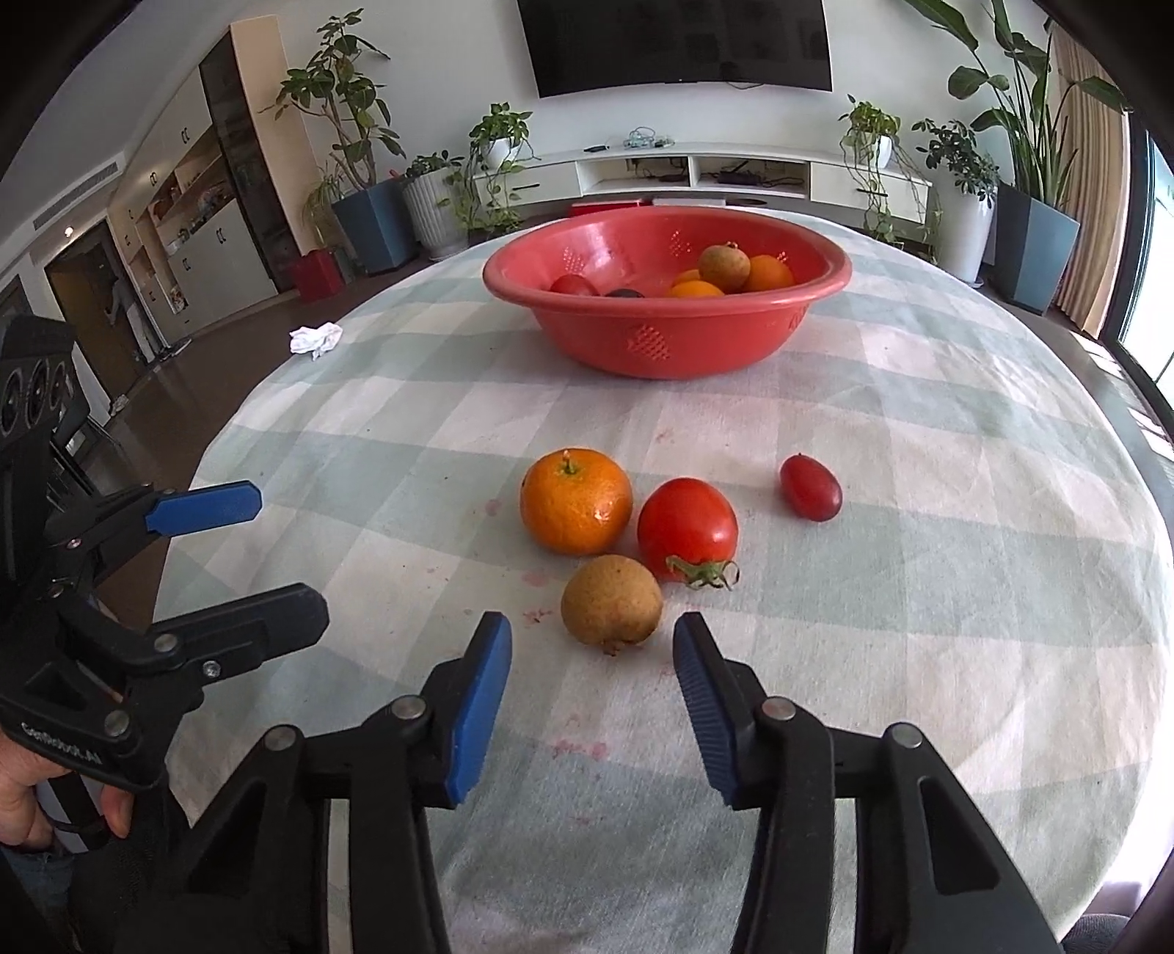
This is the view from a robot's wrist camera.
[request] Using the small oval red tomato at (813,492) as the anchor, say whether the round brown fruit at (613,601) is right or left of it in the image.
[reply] left
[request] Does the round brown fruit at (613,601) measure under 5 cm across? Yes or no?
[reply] yes
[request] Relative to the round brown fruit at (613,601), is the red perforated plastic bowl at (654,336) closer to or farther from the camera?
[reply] farther
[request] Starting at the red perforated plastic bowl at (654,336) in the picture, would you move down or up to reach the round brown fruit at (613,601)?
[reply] down
